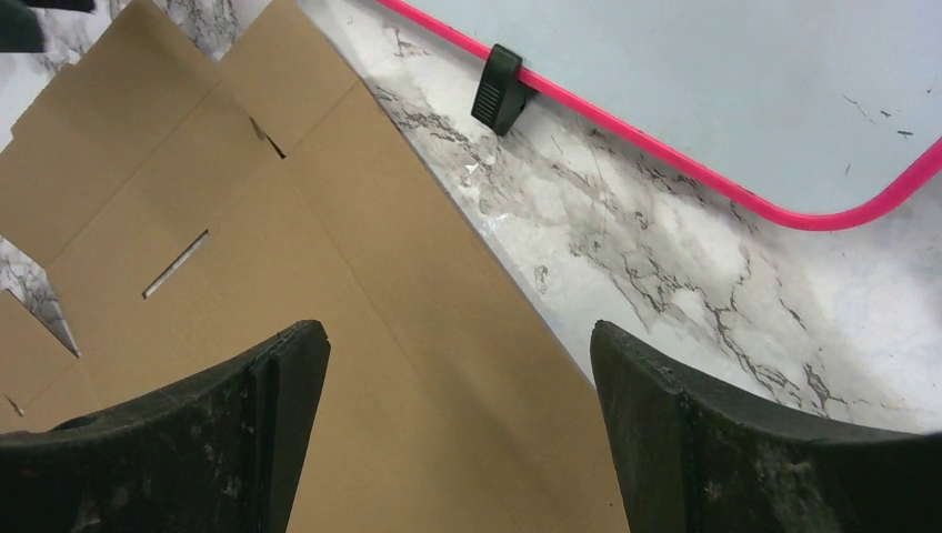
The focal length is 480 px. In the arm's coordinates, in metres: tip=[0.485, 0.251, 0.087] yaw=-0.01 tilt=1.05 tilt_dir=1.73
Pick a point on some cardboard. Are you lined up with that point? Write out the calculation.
Cardboard: at (459, 444)
Spot straight below the gripper: (506, 334)
Error right in the image ≈ -0.024 m
Error up in the image ≈ -0.048 m
Image right, in the arm's axes = (cos(yaw), sin(yaw)) = (cos(-0.01), sin(-0.01)) = (1.000, -0.010)
Image up, in the arm's axes = (-sin(yaw), cos(yaw)) = (0.010, 1.000)
Move = error right × image right + error up × image up = -0.024 × (1.000, -0.010) + (-0.048) × (0.010, 1.000) = (-0.024, -0.048) m
New position = tip + move = (0.485, 0.251) + (-0.024, -0.048) = (0.461, 0.203) m
Distance to move = √((-0.024)² + (-0.048)²) = 0.054 m
Lined up (within 0.02 m)? 0.054 ≥ 0.02, so no
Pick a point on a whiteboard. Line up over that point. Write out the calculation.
Whiteboard: at (780, 93)
Spot straight below the gripper: (506, 334)
Error right in the image ≈ 0.097 m
Error up in the image ≈ 0.067 m
Image right, in the arm's axes = (cos(yaw), sin(yaw)) = (cos(-0.01), sin(-0.01)) = (1.000, -0.010)
Image up, in the arm's axes = (-sin(yaw), cos(yaw)) = (0.010, 1.000)
Move = error right × image right + error up × image up = 0.097 × (1.000, -0.010) + 0.067 × (0.010, 1.000) = (0.098, 0.066) m
New position = tip + move = (0.485, 0.251) + (0.098, 0.066) = (0.583, 0.317) m
Distance to move = √(0.098² + 0.066²) = 0.118 m
Already lined up (within 0.02 m)? 0.118 ≥ 0.02, so no
